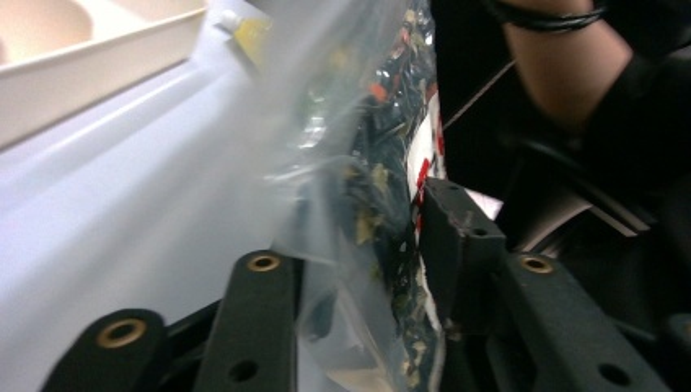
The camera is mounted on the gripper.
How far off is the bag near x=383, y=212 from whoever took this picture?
0.095 m

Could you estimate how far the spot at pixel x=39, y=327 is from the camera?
0.136 m

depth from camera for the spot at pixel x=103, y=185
0.190 m

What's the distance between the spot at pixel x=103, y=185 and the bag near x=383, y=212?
0.171 m

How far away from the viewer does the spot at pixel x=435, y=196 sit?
0.097 m

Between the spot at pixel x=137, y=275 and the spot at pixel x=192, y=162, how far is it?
0.087 m

